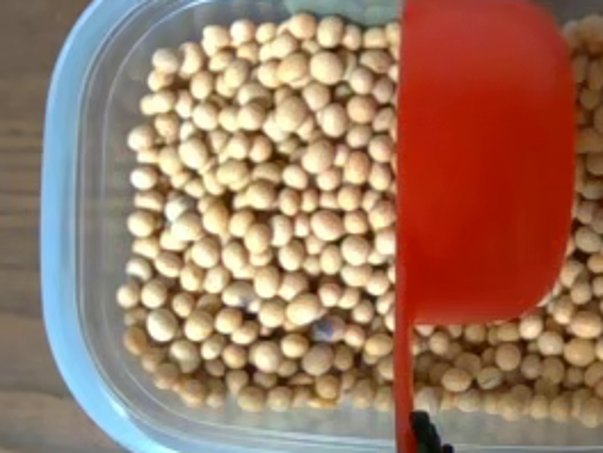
estimated 3D distance, pixel x=26, y=220 to pixel x=350, y=412 ... 5 in
estimated 3D distance, pixel x=270, y=378 to pixel x=334, y=51 ... 3 in
range to pixel x=26, y=220 ... 10 in
pixel x=350, y=412 z distance from camera ... 7 in
pixel x=167, y=300 depth estimate ... 7 in
depth to pixel x=334, y=51 ... 7 in
pixel x=279, y=312 camera depth ... 7 in
